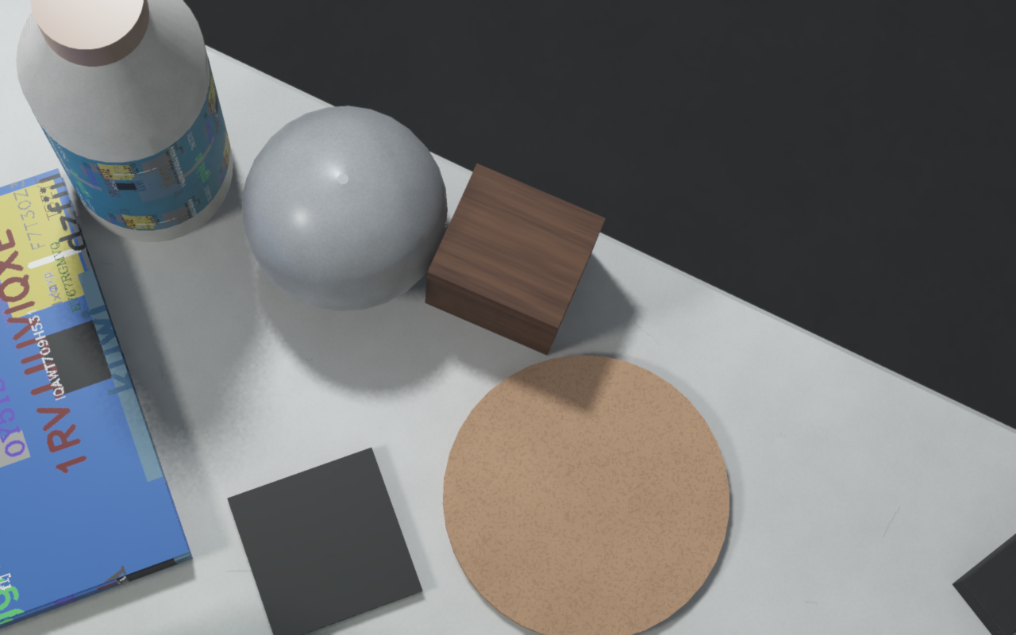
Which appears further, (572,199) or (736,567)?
(572,199)

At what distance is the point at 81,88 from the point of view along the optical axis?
1.751 ft

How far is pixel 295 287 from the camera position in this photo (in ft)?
2.001

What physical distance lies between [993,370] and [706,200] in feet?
0.796

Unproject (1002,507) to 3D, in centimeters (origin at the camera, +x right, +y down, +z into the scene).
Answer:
(16.8, 6.4, 65.0)

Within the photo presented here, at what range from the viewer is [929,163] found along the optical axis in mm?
1429

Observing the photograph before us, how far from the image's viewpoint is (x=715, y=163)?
1.419m

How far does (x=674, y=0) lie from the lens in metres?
1.446

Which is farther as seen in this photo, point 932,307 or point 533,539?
point 932,307

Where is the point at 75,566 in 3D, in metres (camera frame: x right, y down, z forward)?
(-0.139, 0.080, 0.616)

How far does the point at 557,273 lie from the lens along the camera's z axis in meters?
0.615

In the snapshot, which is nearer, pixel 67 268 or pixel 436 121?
pixel 67 268

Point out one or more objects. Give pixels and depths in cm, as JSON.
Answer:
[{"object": "block", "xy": [512, 259], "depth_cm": 61.5}, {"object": "tile", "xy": [325, 544], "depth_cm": 62.9}]

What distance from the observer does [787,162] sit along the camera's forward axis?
1423 mm

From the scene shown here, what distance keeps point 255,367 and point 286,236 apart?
0.214 feet

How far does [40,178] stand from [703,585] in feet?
0.854

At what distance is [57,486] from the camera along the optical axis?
0.621m

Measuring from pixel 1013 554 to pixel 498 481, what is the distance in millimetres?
172
